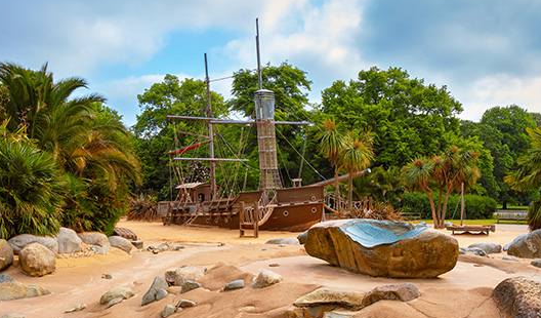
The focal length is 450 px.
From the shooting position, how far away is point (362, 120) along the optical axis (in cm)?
3441

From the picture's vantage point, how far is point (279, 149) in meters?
35.3

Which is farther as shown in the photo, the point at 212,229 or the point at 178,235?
the point at 212,229

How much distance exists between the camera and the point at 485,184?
38984 mm

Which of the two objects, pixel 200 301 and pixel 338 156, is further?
pixel 338 156

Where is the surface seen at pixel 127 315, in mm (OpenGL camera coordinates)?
(-1990, -2184, -6425)

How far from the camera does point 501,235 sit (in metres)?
18.7

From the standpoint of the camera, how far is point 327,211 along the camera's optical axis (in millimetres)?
29879

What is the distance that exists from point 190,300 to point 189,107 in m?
36.4

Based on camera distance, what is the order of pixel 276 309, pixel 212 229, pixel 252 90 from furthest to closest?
pixel 252 90, pixel 212 229, pixel 276 309

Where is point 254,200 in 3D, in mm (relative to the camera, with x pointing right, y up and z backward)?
(-831, -2231, -24296)

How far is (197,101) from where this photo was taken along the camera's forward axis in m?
42.9

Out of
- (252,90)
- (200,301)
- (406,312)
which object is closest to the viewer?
(406,312)

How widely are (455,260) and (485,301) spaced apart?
1.76 m

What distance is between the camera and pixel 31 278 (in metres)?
9.17

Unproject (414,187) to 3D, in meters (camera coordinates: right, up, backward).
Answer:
(8.26, -1.61, -25.34)

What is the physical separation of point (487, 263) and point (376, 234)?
288 cm

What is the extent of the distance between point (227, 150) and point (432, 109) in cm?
1794

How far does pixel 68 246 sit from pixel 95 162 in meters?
4.68

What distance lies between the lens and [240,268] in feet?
27.0

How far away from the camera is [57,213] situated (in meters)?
12.2

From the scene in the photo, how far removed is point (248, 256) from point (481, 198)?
26.3 m

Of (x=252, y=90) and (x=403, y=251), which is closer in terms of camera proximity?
(x=403, y=251)
